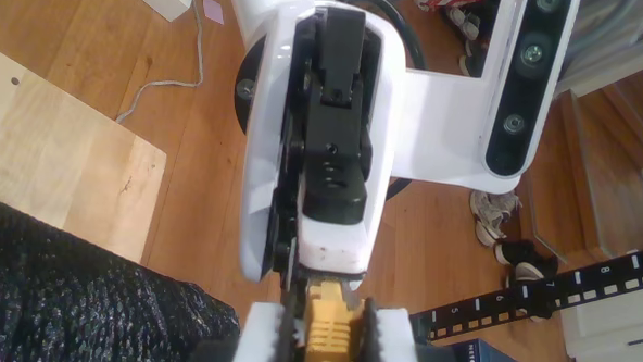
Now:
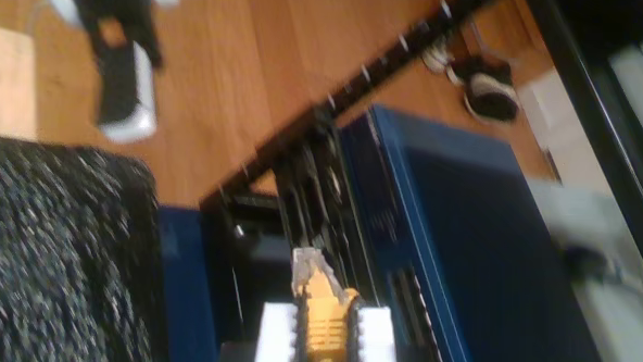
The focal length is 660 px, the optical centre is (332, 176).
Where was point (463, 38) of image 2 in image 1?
[519, 219]
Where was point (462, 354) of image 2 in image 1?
out of view
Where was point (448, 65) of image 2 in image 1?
[498, 242]
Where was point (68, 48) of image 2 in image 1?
[161, 131]
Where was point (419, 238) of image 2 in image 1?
out of view
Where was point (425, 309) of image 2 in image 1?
out of view
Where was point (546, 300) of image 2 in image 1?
out of view
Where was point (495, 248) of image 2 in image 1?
out of view
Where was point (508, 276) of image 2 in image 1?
out of view
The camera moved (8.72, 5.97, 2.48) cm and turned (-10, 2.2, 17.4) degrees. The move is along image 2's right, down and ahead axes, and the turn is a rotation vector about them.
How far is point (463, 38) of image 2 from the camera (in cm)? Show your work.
In image 1: (519, 219)
Lens distortion: small
With the camera's turn undone = (519, 219) rotated by (10, -2.2, -17.4) degrees = (481, 51)
Disparity in x = 481 - 463 = 18 px
Pixels from centre = 481 - 332 = 149 px
Depth = (focal length * move right - pixels from centre * move ahead) / disparity = (660 * 8.72 - 149 * 2.48) / 18 = (5755.2 - 369.52) / 18 = 5385.68 / 18 = 299.2 cm
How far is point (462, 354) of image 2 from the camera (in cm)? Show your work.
In image 1: out of view, so can't triangulate
Depth by eye ≈ 47.6 cm
